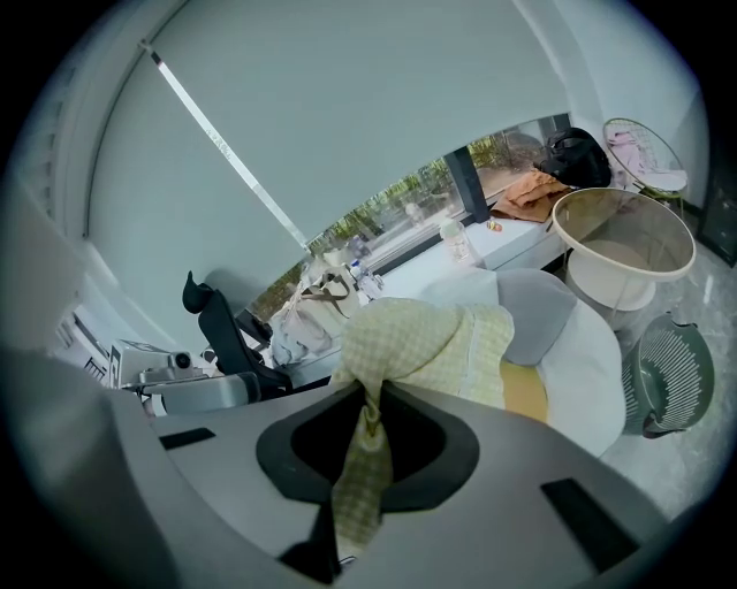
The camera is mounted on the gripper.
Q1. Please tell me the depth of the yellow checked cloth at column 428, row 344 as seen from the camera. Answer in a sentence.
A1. The yellow checked cloth at column 428, row 344 has a depth from the camera of 11.0 cm.

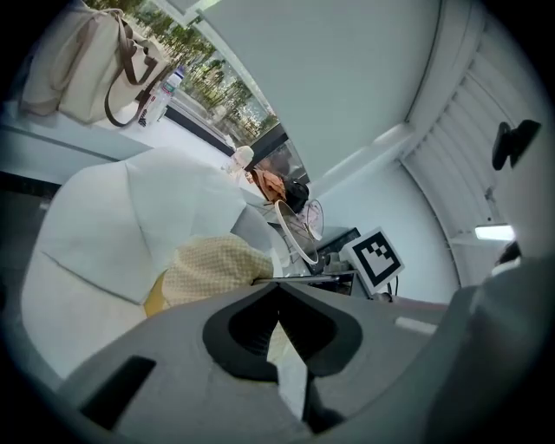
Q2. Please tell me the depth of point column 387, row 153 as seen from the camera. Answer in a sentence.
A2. Point column 387, row 153 has a depth from the camera of 141.2 cm.

